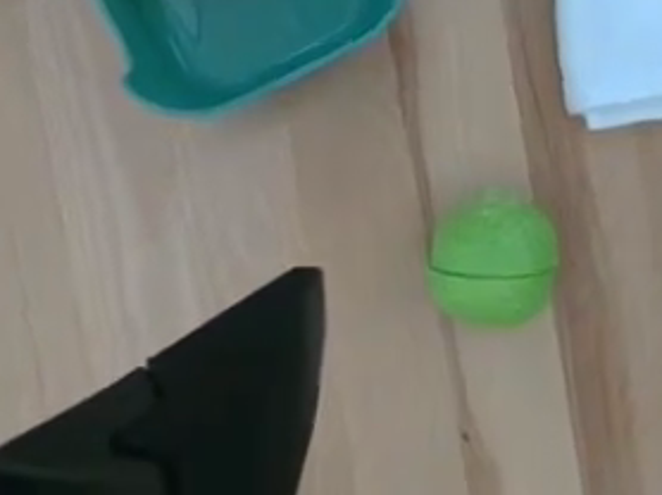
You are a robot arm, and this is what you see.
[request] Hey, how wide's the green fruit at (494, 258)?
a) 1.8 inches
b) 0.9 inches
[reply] a
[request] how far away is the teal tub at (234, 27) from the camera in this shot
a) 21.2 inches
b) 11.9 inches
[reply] b
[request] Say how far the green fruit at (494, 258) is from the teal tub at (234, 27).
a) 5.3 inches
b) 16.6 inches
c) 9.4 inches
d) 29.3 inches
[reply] a
